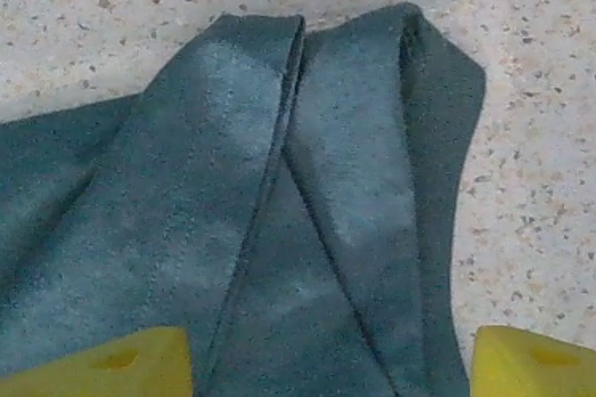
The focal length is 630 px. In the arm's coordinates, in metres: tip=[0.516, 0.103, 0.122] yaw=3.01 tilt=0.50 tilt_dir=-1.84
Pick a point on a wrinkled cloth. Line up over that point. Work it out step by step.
Wrinkled cloth: pixel (260, 203)
Spot straight below the gripper: (304, 254)
Gap right in the picture ~ -0.013 m
Gap up in the picture ~ 0.016 m
Picture right, in the arm's axes = (cos(yaw), sin(yaw)) = (cos(3.01), sin(3.01)) = (-0.991, 0.131)
Picture up, in the arm's axes = (-sin(yaw), cos(yaw)) = (-0.131, -0.991)
Move = gap right * picture right + gap up * picture up = -0.013 * (-0.991, 0.131) + 0.016 * (-0.131, -0.991) = (0.011, -0.018) m
Target = tip + move = (0.516, 0.103) + (0.011, -0.018) = (0.527, 0.085) m
Distance to move = sqrt(0.011**2 + (-0.018)**2) = 0.021 m
Lined up before the move (within 0.02 m)? 0.021 >= 0.02, so no
